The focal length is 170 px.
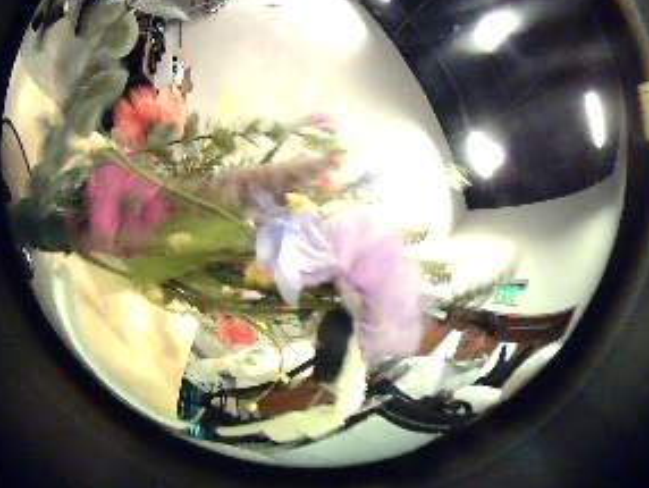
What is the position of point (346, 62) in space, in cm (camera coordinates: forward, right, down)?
(106.4, 27.7, -178.1)

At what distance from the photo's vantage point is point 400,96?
1387 mm

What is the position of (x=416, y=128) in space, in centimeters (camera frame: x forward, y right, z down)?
(154.6, 113.0, -120.2)

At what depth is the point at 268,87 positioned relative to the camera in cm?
92.5

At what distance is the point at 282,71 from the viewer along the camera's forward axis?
90.9 cm

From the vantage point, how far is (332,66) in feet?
3.401

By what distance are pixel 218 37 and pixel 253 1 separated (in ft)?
2.763

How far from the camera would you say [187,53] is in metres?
0.543

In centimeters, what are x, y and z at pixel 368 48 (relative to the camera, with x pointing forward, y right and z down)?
(109.2, 63.4, -220.2)

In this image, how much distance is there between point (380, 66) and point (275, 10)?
1.505m

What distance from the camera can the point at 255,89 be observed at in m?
0.898

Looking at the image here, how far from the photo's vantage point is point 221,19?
45.7 centimetres

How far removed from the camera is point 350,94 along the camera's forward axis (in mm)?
1178

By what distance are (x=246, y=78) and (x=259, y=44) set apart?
46.5cm

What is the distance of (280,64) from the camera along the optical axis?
0.877 metres
